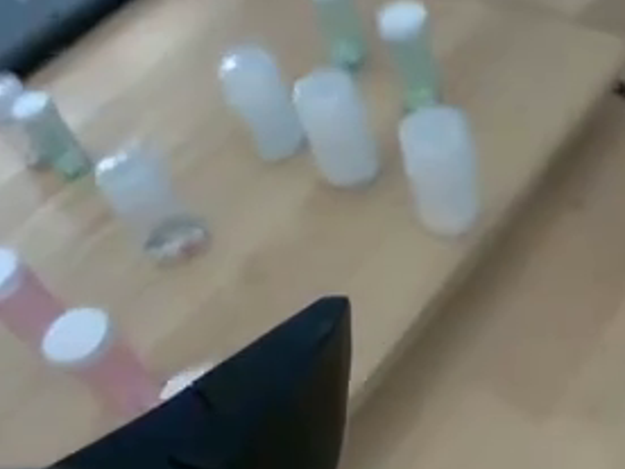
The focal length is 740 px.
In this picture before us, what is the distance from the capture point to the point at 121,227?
1.445 ft

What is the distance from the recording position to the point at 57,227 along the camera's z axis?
52.4 cm

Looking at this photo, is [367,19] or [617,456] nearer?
[617,456]

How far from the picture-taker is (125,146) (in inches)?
22.12

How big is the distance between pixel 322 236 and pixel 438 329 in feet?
0.256

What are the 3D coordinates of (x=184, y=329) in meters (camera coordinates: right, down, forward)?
(-0.061, 0.047, 0.378)

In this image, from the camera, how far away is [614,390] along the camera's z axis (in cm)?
33.2

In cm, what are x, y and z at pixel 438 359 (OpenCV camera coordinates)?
(6.5, 6.4, 37.2)

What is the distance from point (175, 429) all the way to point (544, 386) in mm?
306

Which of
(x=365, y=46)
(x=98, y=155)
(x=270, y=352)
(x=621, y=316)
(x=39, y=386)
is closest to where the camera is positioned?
(x=270, y=352)

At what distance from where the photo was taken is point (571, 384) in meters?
0.341

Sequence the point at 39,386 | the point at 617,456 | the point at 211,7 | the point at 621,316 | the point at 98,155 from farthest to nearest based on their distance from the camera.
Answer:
1. the point at 211,7
2. the point at 98,155
3. the point at 39,386
4. the point at 621,316
5. the point at 617,456

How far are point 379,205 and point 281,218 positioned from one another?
0.178ft

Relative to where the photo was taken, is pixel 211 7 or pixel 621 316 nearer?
pixel 621 316

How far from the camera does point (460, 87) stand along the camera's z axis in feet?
1.418

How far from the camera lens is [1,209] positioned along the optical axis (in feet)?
1.813

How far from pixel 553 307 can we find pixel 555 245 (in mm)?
41

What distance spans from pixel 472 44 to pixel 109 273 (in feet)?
0.837

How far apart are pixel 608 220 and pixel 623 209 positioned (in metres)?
0.012

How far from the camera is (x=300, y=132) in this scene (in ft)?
1.424

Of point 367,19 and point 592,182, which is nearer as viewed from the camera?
point 592,182

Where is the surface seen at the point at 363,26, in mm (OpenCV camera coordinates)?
(36, -144, 502)

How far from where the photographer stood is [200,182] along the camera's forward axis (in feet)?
1.464
